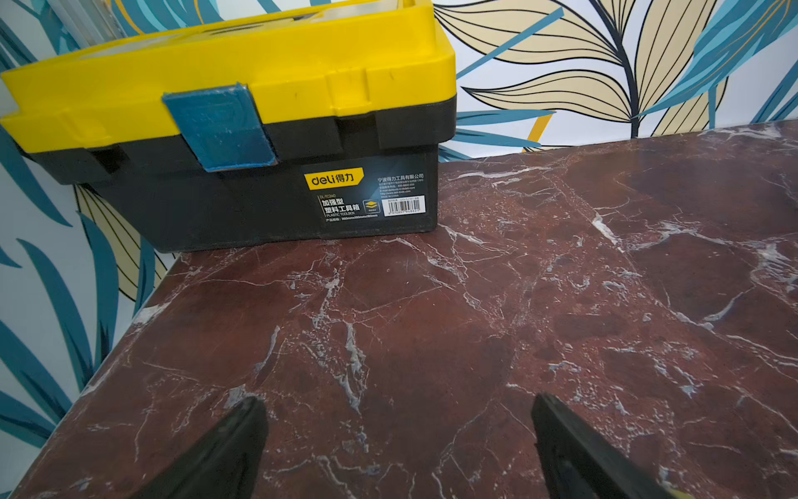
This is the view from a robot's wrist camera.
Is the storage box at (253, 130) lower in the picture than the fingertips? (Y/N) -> N.
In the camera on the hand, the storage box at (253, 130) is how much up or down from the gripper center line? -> You need 2.6 inches up.
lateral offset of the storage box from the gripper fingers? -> Should be 4.3 inches left.
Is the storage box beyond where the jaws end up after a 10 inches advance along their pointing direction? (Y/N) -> N
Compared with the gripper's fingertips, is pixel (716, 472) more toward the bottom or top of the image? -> Pixel (716, 472) is nearer the bottom of the image than the gripper's fingertips.
